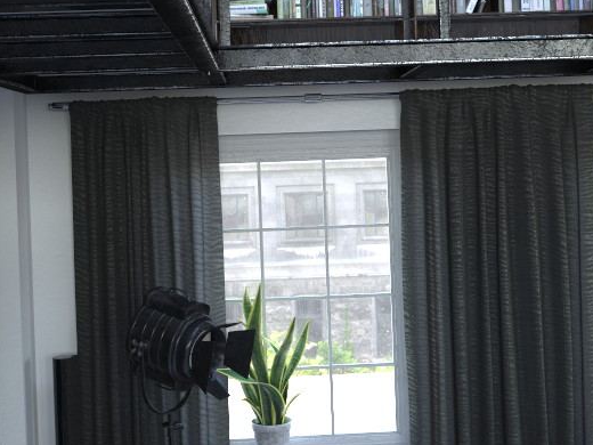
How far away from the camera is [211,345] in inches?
153

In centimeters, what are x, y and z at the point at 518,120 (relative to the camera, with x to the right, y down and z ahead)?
(105, -48, 473)

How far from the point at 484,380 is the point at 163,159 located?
182 cm

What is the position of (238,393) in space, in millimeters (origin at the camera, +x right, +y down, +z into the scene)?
(-281, 831, 5018)

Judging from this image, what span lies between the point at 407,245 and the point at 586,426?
1.19 m

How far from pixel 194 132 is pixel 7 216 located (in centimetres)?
92

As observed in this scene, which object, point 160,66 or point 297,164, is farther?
point 297,164

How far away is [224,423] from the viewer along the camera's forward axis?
480cm

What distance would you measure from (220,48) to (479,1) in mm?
1403

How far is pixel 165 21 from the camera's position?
243 centimetres

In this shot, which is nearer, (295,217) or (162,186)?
(162,186)

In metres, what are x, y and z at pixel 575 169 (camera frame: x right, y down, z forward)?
(1.32, -0.25, 4.78)

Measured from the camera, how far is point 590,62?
4.75 m

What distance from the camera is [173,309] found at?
4.05 meters

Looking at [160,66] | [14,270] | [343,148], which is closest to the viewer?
[160,66]

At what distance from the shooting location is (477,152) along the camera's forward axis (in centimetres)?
473

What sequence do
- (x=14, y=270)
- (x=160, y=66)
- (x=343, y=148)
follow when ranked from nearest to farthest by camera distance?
1. (x=160, y=66)
2. (x=14, y=270)
3. (x=343, y=148)

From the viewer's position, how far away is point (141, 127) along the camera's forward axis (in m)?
4.66

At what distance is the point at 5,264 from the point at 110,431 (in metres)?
0.93

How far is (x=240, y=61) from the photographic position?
3856 mm

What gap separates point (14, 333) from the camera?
4566 mm

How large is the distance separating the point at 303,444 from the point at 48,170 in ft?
5.93

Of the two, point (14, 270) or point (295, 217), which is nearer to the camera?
point (14, 270)
